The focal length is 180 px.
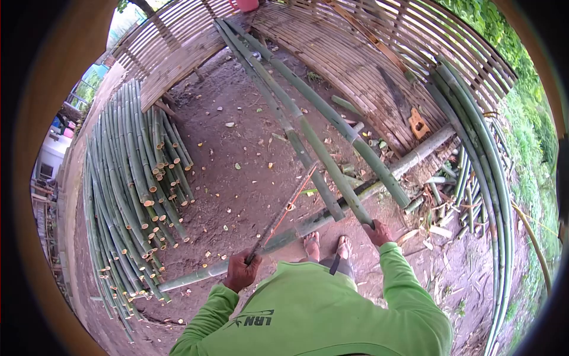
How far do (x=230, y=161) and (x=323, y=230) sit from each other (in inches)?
36.05

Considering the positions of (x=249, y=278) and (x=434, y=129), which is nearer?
(x=249, y=278)

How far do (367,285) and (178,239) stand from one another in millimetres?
1576

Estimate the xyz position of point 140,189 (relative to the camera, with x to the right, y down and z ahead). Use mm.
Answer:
(-952, 70, 877)

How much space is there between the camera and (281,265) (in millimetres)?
518

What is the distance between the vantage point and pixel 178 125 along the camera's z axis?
63.93 inches

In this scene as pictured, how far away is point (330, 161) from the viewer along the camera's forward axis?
698mm

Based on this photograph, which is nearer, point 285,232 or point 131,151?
point 285,232

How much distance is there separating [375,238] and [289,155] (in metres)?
0.971

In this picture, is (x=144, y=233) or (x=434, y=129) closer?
(x=434, y=129)

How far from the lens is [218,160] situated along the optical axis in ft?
4.854

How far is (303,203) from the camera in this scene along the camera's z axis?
1329mm

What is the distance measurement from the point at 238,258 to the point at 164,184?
133.5cm

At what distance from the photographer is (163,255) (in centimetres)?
123.7

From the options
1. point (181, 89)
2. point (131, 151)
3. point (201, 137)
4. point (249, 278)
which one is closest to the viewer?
point (249, 278)

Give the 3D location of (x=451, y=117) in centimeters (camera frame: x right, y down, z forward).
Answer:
(78.8, -29.6, 58.7)

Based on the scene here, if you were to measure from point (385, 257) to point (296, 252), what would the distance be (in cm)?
85.9

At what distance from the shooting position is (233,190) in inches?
54.81

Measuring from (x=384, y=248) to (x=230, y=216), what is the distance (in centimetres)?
113.1

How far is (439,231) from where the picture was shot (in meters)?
1.084

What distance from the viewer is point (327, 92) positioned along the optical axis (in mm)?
1450

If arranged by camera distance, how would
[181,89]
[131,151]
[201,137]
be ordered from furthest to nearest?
[181,89] > [201,137] > [131,151]

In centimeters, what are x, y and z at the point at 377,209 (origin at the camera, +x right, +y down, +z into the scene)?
(64.2, 22.6, 121.5)
